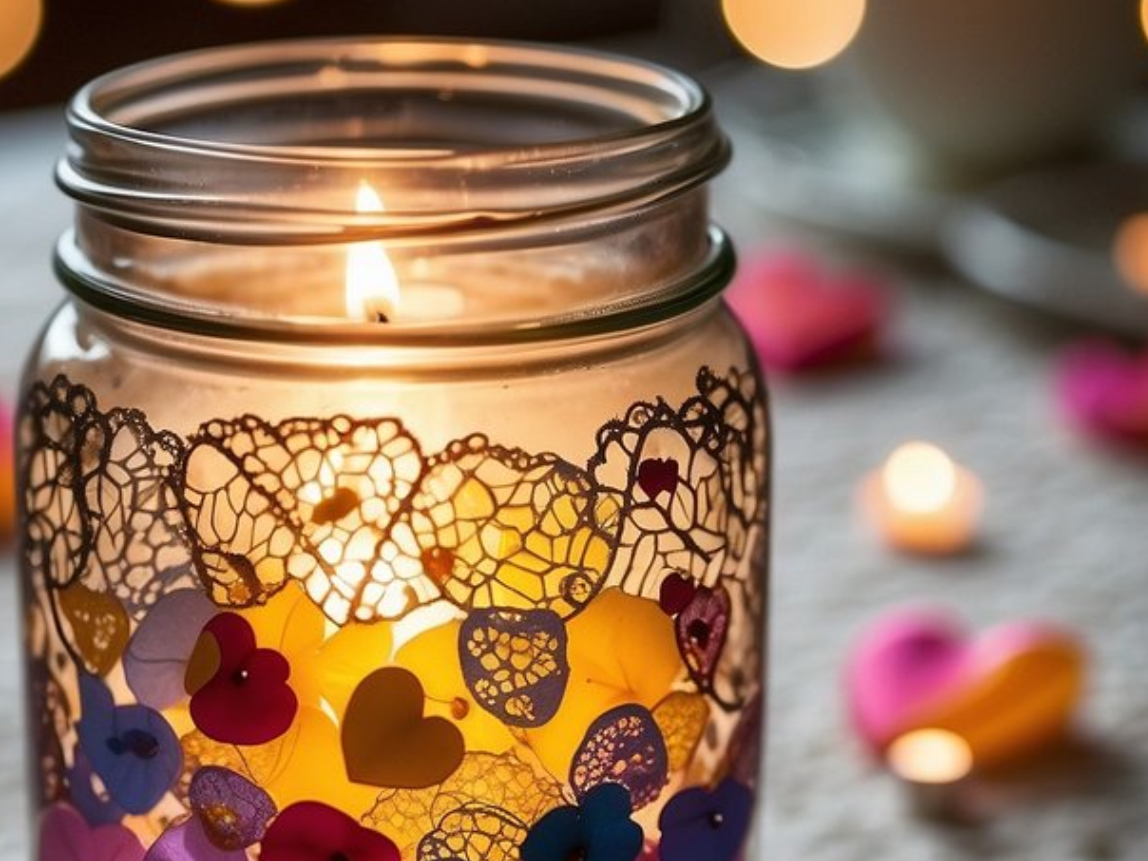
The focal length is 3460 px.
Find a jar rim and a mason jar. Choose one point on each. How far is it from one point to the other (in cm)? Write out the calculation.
Jar rim: pixel (325, 168), depth: about 39.3 cm
Mason jar: pixel (396, 584), depth: about 39.6 cm
Offset in the image plane: about 4.8 cm
Depth offset = 39.6 - 39.3 = 0.3 cm
Total distance = sqrt(offset in the image plane^2 + depth offset^2) = sqrt(4.8^2 + 0.3^2) = 4.8 cm
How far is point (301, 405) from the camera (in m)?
0.401
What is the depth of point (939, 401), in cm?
64.0
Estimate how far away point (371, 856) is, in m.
0.395
